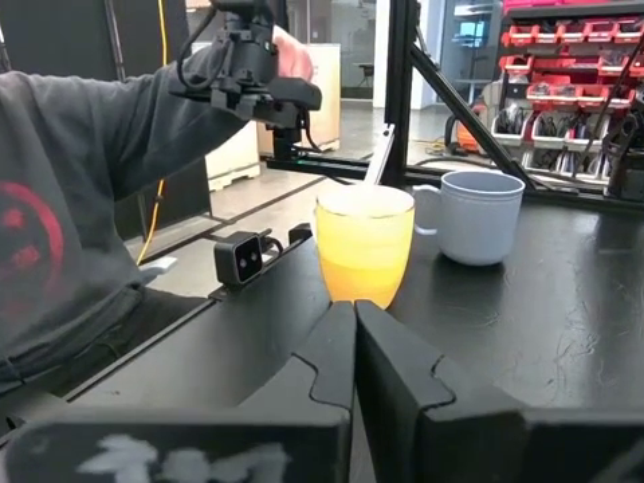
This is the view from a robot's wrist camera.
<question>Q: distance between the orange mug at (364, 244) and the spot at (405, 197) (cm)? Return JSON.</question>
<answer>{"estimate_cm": 6.4}</answer>
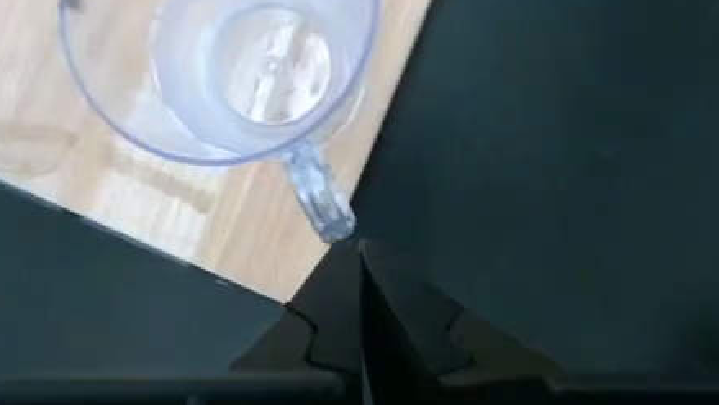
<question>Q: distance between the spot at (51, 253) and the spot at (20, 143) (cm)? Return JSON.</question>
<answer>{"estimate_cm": 5.9}</answer>
